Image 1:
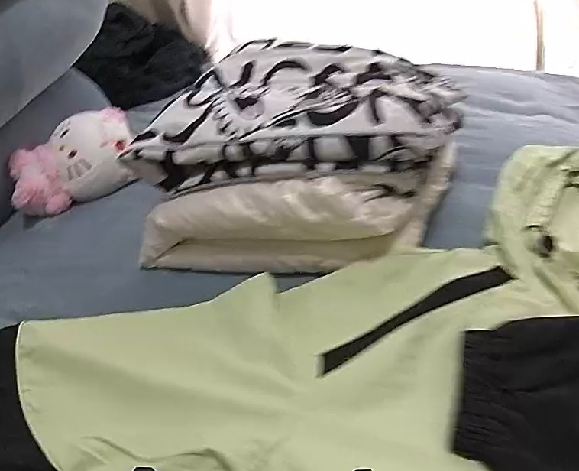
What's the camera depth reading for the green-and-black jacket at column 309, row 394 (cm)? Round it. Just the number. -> 39
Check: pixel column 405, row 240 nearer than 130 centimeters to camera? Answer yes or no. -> Yes
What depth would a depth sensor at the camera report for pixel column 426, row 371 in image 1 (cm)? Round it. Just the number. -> 40
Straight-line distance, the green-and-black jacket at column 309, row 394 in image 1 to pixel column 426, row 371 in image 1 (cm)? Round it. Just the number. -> 11
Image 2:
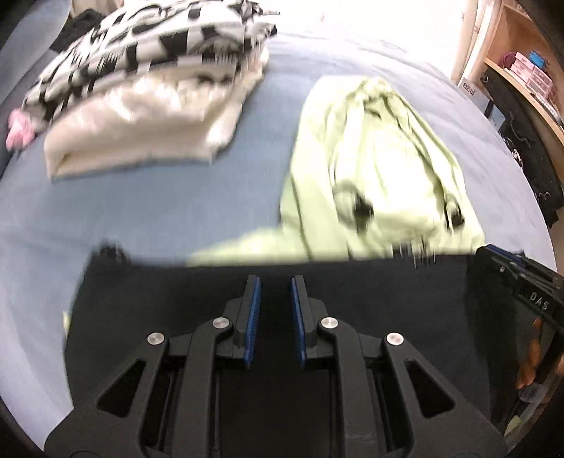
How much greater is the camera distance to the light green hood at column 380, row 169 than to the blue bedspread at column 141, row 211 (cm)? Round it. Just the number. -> 4
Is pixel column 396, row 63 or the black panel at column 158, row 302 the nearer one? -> black panel at column 158, row 302
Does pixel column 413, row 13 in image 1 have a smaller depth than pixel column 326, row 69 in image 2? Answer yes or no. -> No
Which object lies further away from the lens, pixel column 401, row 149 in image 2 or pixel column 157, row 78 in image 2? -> pixel column 401, row 149 in image 2
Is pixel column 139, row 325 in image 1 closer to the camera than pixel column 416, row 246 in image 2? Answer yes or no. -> No
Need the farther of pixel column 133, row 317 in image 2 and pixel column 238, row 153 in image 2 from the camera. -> pixel column 238, row 153 in image 2
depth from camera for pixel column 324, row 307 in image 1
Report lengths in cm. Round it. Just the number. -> 49
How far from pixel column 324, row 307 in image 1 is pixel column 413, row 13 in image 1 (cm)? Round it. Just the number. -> 131
